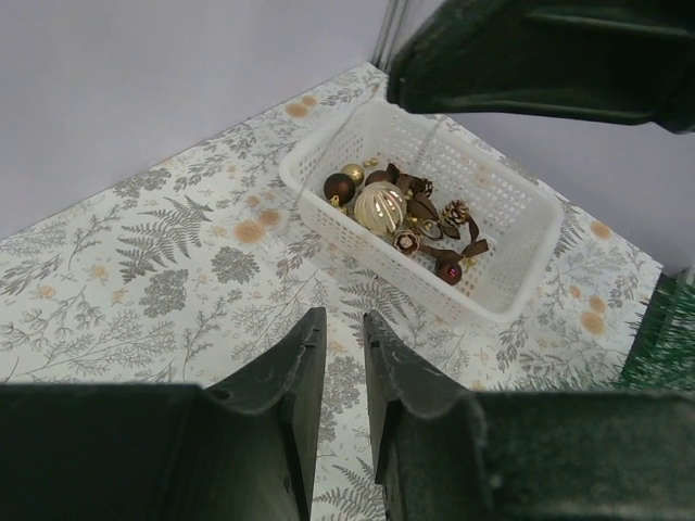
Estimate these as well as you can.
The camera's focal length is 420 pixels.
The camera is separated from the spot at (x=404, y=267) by 521 mm.
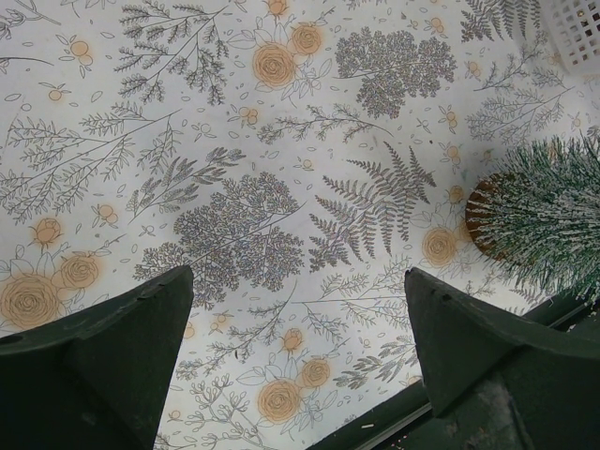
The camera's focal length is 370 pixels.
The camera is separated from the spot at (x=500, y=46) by 389 mm.
